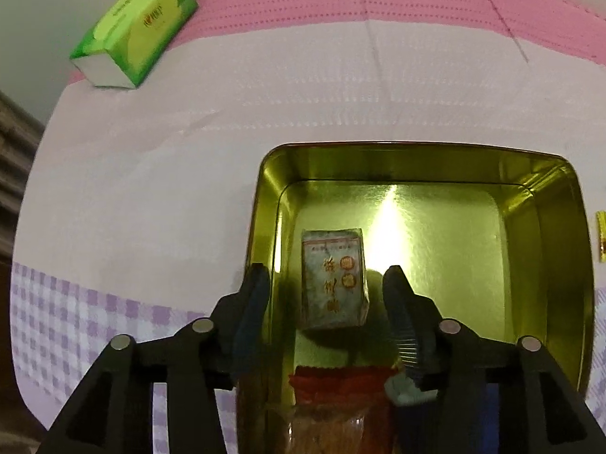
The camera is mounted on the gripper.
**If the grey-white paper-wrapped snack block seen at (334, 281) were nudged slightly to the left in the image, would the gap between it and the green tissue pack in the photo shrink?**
yes

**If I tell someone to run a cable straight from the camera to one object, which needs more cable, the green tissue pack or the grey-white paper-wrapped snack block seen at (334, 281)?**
the green tissue pack

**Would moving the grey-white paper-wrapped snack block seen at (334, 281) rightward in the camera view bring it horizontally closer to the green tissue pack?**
no

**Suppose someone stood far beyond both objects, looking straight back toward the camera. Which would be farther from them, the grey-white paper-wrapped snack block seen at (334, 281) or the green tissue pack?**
the grey-white paper-wrapped snack block

